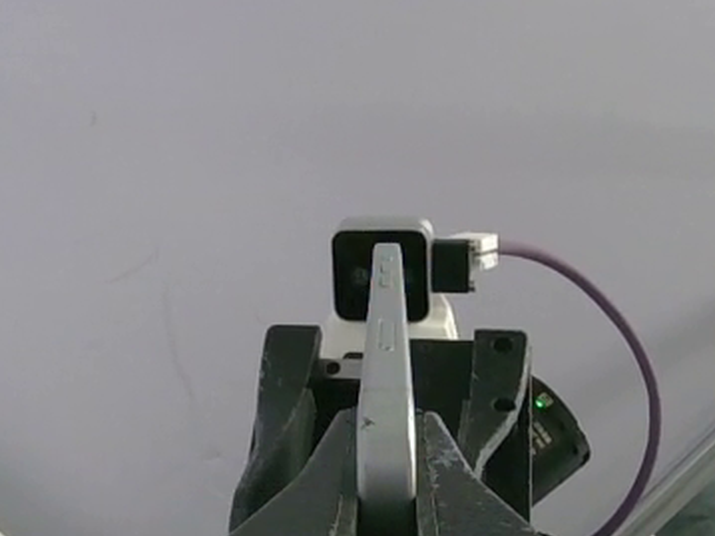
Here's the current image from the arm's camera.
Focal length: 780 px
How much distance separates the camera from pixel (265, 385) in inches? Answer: 11.4 inches.
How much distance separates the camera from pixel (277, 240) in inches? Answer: 29.2 inches.
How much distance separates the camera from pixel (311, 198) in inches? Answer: 29.1 inches.
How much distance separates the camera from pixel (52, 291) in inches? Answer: 28.9 inches.
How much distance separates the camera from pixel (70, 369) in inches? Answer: 29.2 inches.
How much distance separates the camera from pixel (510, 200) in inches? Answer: 29.5 inches.
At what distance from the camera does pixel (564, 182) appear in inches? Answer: 29.6 inches.
